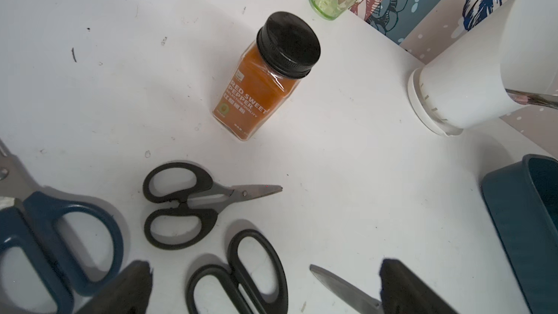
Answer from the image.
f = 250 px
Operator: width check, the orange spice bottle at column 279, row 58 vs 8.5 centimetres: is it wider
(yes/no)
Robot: No
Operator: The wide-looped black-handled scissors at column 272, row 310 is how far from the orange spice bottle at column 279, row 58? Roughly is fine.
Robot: 17 centimetres
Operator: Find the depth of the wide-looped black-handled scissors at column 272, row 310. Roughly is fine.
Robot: 19 centimetres
